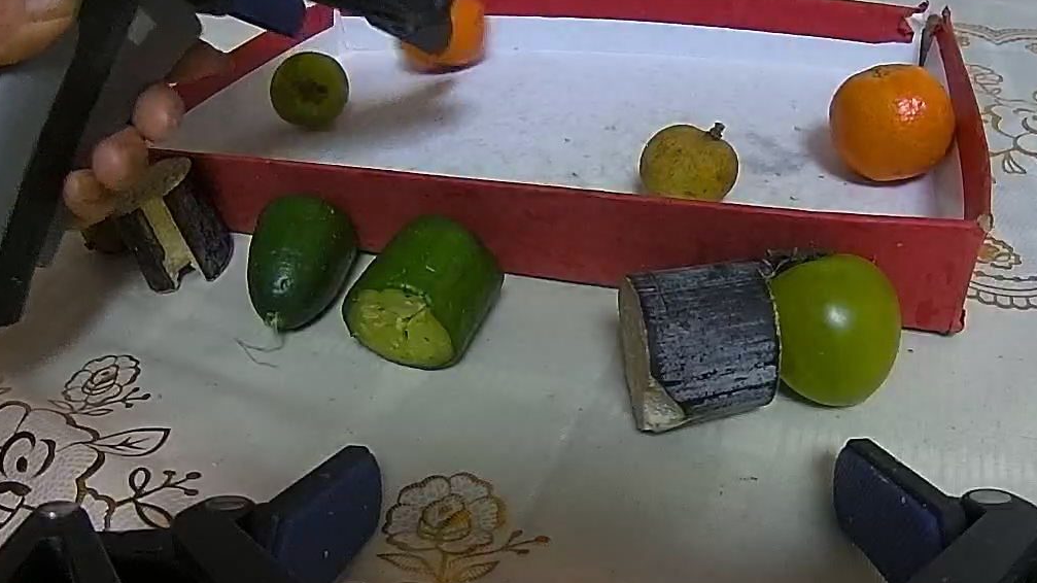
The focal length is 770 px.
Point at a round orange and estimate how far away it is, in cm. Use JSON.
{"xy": [887, 115], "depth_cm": 24.1}
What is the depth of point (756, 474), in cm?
16.4
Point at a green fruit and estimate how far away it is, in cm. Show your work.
Pixel: (835, 306)
Endpoints: (830, 255), (846, 405)
Size in pixels = sqrt((846 - 830)^2 + (405 - 255)^2) = 151 px
Actual size: about 3.5 cm
Distance from the camera = focal length * actual size / size in pixels = 770 * 3.5 / 151 = 17.8 cm
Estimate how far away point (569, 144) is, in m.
0.30
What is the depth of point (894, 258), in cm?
18.6
